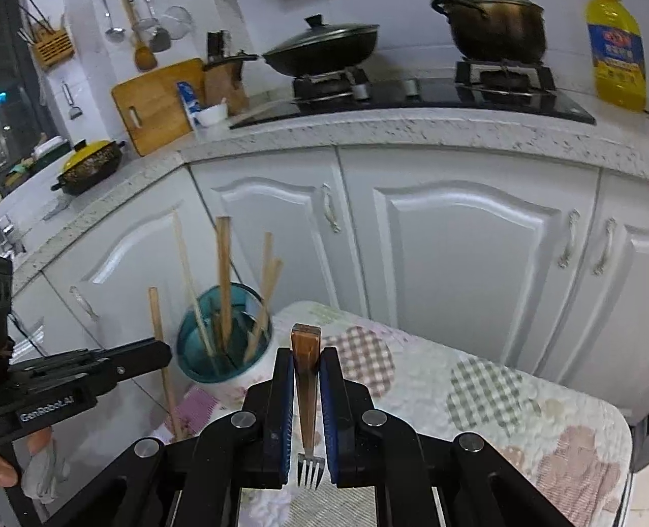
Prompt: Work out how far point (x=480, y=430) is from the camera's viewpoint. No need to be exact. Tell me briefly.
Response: The distance between the lens and point (x=480, y=430) is 29 centimeters.

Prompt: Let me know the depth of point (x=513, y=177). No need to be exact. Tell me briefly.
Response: In this image, the depth of point (x=513, y=177) is roughly 39 centimeters.

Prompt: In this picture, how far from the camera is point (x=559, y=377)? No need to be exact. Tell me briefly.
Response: The depth of point (x=559, y=377) is 55 centimeters.

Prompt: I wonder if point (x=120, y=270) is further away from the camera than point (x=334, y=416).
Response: yes

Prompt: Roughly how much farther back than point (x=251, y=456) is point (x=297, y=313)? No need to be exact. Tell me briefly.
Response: With point (x=251, y=456) set to zero depth, point (x=297, y=313) sits at 44 centimeters.

